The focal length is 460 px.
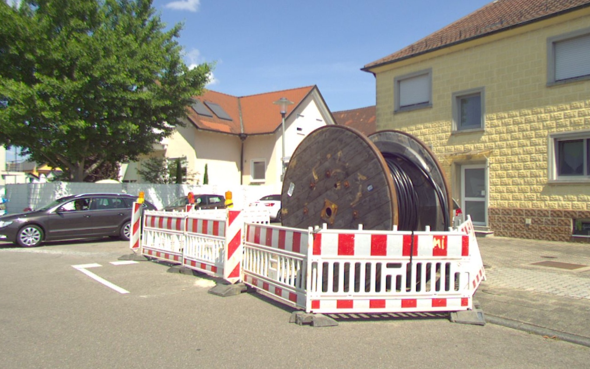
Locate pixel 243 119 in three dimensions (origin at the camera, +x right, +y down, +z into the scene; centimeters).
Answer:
(-346, -427, 3111)

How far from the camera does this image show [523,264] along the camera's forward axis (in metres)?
9.20

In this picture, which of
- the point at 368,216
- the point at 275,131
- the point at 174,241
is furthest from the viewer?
the point at 275,131

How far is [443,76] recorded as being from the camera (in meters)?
16.7

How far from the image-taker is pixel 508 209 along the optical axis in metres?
14.7

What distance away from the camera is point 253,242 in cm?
692

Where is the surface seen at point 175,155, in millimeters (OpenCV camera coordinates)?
(-7019, -1667, 27451)

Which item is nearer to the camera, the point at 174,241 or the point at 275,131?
the point at 174,241

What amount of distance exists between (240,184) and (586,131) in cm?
2060

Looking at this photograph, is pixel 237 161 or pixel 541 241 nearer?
pixel 541 241

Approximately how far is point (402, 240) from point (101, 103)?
16.7 metres

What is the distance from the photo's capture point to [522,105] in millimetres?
14342

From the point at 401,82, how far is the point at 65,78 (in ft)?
44.8

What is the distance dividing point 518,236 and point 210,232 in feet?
35.1

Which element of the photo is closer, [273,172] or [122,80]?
[122,80]

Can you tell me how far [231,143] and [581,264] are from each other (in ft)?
74.0

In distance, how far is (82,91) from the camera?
16428 mm

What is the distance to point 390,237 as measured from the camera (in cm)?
554

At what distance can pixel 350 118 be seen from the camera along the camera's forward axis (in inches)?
2045

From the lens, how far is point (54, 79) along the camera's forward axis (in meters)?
15.7

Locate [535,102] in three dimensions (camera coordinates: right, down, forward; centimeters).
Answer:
(744, -247, 1403)

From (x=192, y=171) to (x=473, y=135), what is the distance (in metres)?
16.2

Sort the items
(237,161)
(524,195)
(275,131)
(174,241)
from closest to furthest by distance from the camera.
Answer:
(174,241) → (524,195) → (275,131) → (237,161)
